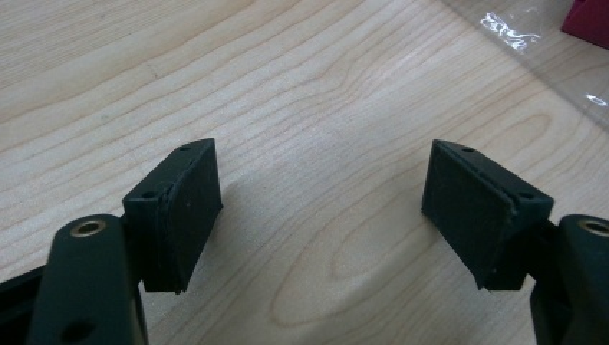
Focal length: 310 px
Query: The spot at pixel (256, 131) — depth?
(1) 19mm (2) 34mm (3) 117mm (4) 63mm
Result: 3
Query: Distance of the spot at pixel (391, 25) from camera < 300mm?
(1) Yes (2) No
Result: 1
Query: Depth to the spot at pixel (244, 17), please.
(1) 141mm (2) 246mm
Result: 1
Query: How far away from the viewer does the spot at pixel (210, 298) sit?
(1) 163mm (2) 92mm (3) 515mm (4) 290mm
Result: 2
